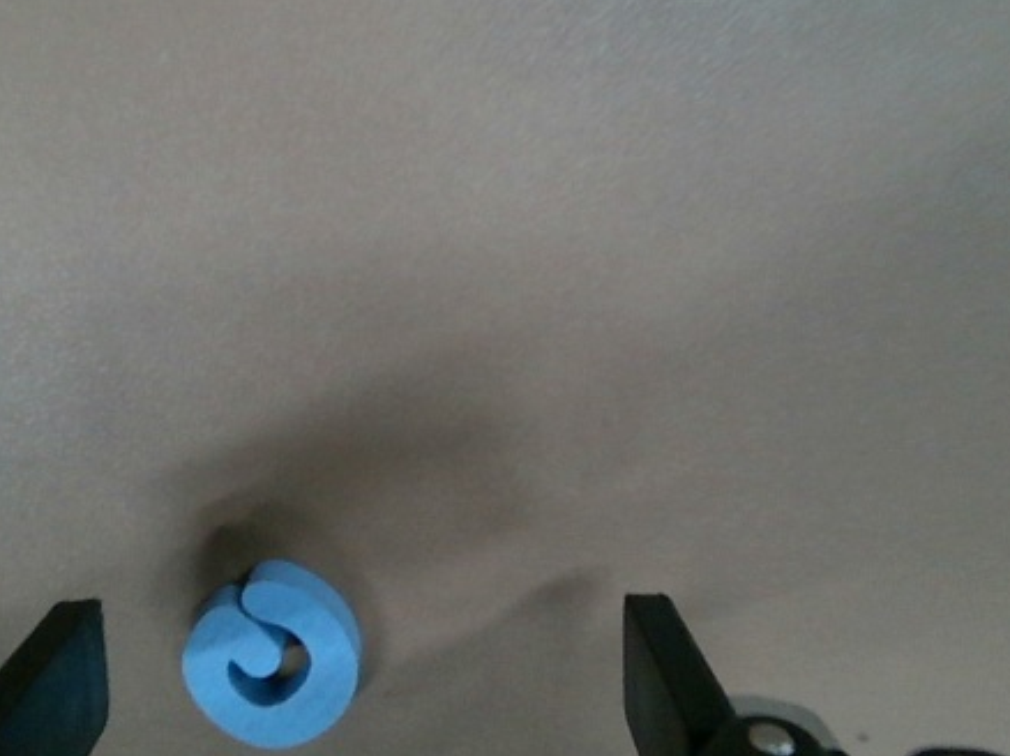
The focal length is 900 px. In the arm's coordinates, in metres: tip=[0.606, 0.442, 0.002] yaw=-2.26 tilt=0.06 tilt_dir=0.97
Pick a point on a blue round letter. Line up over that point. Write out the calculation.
Blue round letter: pixel (273, 658)
Where the gripper would land: (364, 614)
Offset right in the picture ≈ -0.016 m
Offset up in the picture ≈ -0.006 m
Picture right, in the arm's axes = (cos(yaw), sin(yaw)) = (cos(-2.26), sin(-2.26)) = (-0.636, -0.772)
Picture up, in the arm's axes = (-sin(yaw), cos(yaw)) = (0.772, -0.636)
Move = offset right × picture right + offset up × picture up = -0.016 × (-0.636, -0.772) + (-0.006) × (0.772, -0.636) = (0.006, 0.016) m
Target = tip + move = (0.606, 0.442) + (0.006, 0.016) = (0.612, 0.458) m
Distance to move = √(0.006² + 0.016²) = 0.017 m
Lined up before moving (within 0.02 m)? 0.017 < 0.02, so yes
